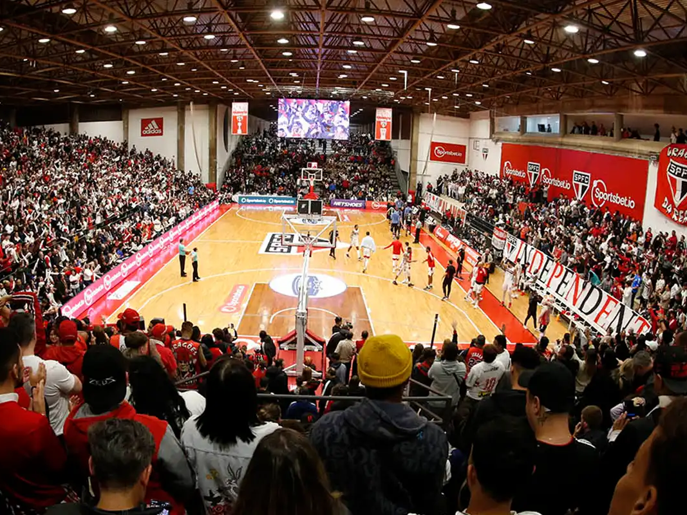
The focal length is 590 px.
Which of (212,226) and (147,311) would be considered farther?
(212,226)

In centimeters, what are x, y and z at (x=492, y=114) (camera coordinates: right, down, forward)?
(1015, -969, 4022)

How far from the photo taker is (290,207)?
41706mm

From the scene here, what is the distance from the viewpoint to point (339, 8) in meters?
15.4

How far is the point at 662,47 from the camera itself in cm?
1792

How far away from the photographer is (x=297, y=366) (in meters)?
12.4

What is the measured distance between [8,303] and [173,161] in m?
39.9

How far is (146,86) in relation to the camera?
31.9 meters

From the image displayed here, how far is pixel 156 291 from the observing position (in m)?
20.2

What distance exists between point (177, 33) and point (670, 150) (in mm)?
17070

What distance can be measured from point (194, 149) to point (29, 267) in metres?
29.5

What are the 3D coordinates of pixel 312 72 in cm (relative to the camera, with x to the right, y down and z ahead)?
(-158, -944, 3009)

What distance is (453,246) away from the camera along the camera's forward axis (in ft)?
95.8

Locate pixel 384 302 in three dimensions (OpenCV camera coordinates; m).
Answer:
(1.41, 1.53, 20.19)

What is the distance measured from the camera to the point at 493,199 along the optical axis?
34.0 m

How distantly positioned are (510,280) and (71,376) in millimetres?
17285

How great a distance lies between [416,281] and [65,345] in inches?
740

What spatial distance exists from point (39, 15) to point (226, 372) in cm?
1849

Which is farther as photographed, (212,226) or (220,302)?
(212,226)

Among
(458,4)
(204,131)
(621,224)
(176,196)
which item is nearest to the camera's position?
(458,4)

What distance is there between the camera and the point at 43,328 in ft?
20.0

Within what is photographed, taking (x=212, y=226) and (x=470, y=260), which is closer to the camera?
(x=470, y=260)

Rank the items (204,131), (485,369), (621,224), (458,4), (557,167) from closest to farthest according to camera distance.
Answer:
(485,369) < (458,4) < (621,224) < (557,167) < (204,131)
